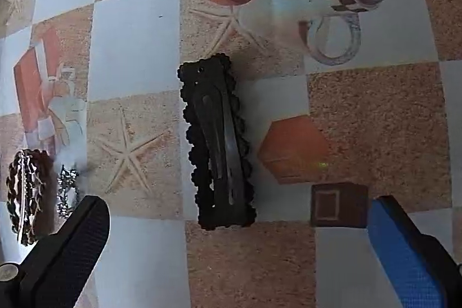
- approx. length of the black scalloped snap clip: 8 cm
